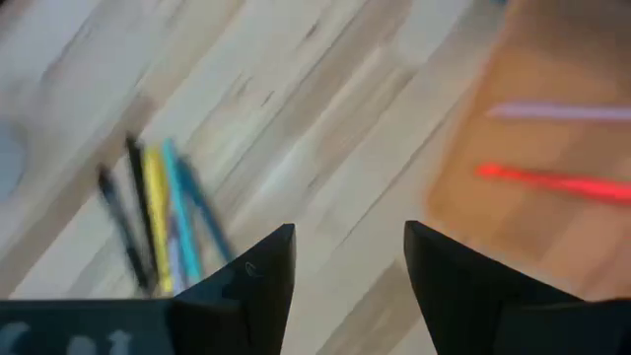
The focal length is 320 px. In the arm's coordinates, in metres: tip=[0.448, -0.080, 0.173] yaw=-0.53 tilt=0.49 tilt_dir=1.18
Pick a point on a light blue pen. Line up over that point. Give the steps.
Light blue pen: pixel (184, 227)
Where the gripper would land: (346, 228)
Gap right in the image: about -0.150 m
Gap up in the image: about 0.001 m
Image right, in the arm's axes = (cos(yaw), sin(yaw)) = (cos(-0.53), sin(-0.53)) = (0.863, -0.506)
Image up, in the arm's axes = (-sin(yaw), cos(yaw)) = (0.506, 0.863)
Move = gap right * image right + gap up * image up = -0.150 * (0.863, -0.506) + 0.001 * (0.506, 0.863) = (-0.129, 0.077) m
New position = tip + move = (0.448, -0.080) + (-0.129, 0.077) = (0.319, -0.003) m
Length of the move = sqrt((-0.129)^2 + 0.077^2) = 0.150 m
Lined up before moving (within 0.02 m)? 0.150 >= 0.02, so no
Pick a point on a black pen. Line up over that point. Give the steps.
Black pen: pixel (105, 182)
Where the gripper would land: (346, 228)
Gap right in the image: about -0.237 m
Gap up in the image: about 0.046 m
Image right, in the arm's axes = (cos(yaw), sin(yaw)) = (cos(-0.53), sin(-0.53)) = (0.863, -0.506)
Image up, in the arm's axes = (-sin(yaw), cos(yaw)) = (0.506, 0.863)
Move = gap right * image right + gap up * image up = -0.237 * (0.863, -0.506) + 0.046 * (0.506, 0.863) = (-0.181, 0.160) m
New position = tip + move = (0.448, -0.080) + (-0.181, 0.160) = (0.267, 0.080) m
Length of the move = sqrt((-0.181)^2 + 0.160^2) = 0.242 m
Lined up before moving (within 0.02 m)? 0.242 >= 0.02, so no
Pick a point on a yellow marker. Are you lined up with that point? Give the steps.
Yellow marker: pixel (154, 162)
Where the gripper would land: (346, 228)
Gap right in the image: about -0.184 m
Gap up in the image: about 0.065 m
Image right, in the arm's axes = (cos(yaw), sin(yaw)) = (cos(-0.53), sin(-0.53)) = (0.863, -0.506)
Image up, in the arm's axes = (-sin(yaw), cos(yaw)) = (0.506, 0.863)
Move = gap right * image right + gap up * image up = -0.184 * (0.863, -0.506) + 0.065 * (0.506, 0.863) = (-0.126, 0.149) m
New position = tip + move = (0.448, -0.080) + (-0.126, 0.149) = (0.322, 0.069) m
Length of the move = sqrt((-0.126)^2 + 0.149^2) = 0.195 m
Lined up (within 0.02 m)? 0.195 >= 0.02, so no
